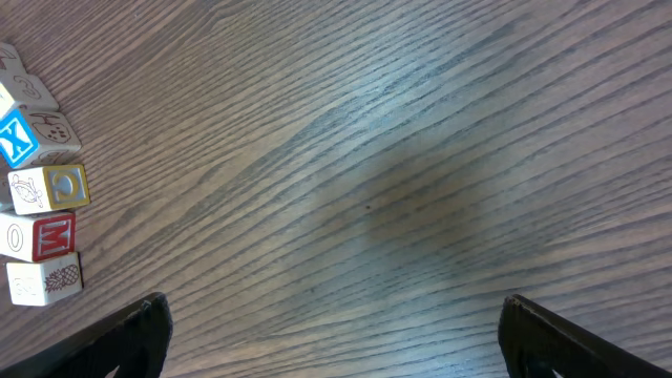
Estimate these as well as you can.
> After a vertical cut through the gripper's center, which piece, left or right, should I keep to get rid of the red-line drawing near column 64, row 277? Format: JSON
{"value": "right"}
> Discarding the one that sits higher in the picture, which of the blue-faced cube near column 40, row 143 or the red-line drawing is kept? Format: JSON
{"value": "the red-line drawing"}
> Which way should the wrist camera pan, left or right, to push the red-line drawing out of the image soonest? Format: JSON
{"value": "right"}
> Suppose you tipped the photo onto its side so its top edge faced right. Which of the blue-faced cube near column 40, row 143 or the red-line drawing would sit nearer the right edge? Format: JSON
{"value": "the blue-faced cube"}
